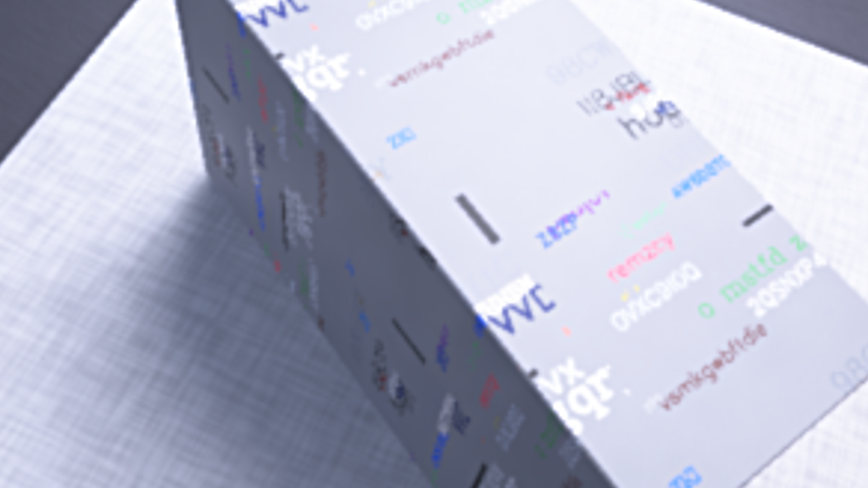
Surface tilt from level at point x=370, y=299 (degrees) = 90
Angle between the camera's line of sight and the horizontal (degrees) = 61
